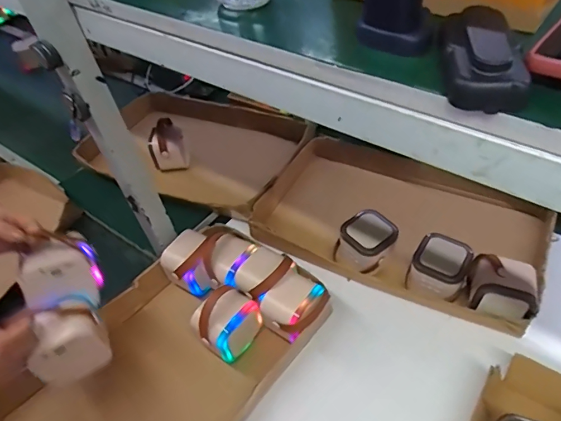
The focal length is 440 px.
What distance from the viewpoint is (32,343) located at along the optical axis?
1.808ft

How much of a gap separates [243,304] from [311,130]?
48.5 cm

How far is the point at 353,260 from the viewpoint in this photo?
0.78 meters

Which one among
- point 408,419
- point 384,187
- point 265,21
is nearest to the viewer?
point 265,21

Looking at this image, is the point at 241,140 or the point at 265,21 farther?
the point at 241,140

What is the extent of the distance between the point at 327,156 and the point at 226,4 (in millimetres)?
565

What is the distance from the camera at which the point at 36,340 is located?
1.837 feet

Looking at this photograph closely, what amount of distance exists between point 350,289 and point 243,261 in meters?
0.19

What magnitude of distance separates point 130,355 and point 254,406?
23.1 cm

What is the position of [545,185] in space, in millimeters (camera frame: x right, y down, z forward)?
(179, -17, 286)

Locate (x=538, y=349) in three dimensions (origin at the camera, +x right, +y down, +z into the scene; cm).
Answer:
(39.2, 21.1, 64.3)

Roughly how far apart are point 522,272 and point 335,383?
33.2cm

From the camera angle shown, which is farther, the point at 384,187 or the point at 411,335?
the point at 384,187

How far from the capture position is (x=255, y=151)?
1.07 m

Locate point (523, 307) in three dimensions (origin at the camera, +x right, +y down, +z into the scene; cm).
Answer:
(36.4, 14.6, 63.5)

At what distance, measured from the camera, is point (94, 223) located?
96.2cm

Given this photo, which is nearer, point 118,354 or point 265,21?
point 265,21

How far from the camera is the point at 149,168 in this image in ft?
3.37

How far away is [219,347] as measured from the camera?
2.143 ft

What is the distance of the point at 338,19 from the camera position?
44.6 centimetres

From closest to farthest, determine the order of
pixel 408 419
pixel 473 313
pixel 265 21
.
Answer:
pixel 265 21, pixel 408 419, pixel 473 313

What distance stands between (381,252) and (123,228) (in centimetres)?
55.8

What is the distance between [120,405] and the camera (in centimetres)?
73.9
